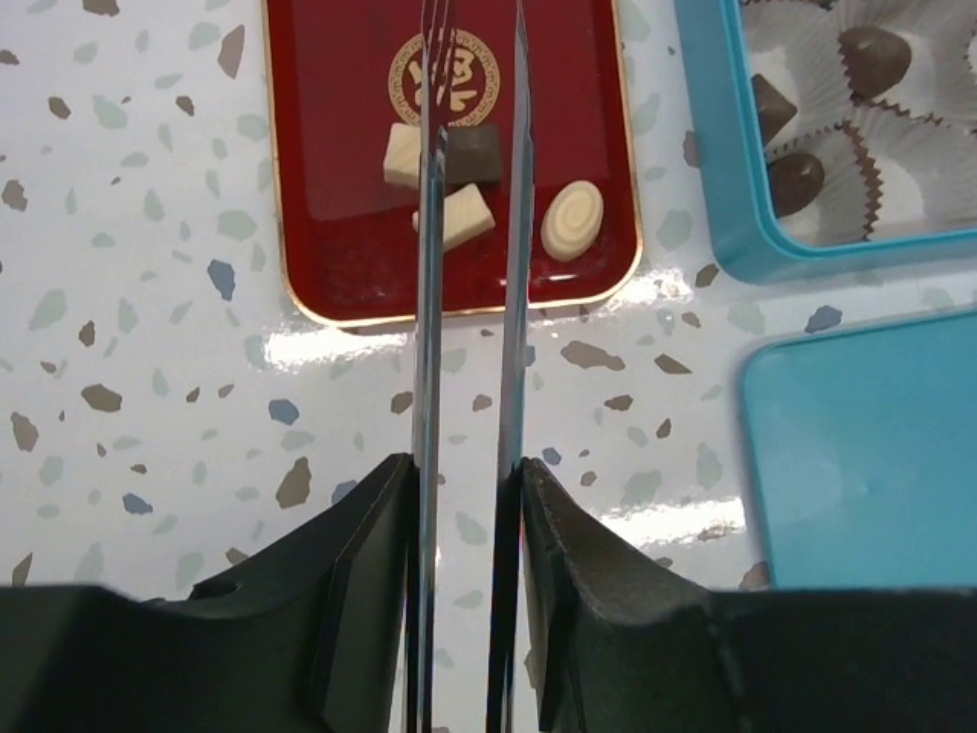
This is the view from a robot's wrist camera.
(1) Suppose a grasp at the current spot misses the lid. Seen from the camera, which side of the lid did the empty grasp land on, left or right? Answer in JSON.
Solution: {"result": "left"}
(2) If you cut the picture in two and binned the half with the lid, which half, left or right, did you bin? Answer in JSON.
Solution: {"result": "right"}
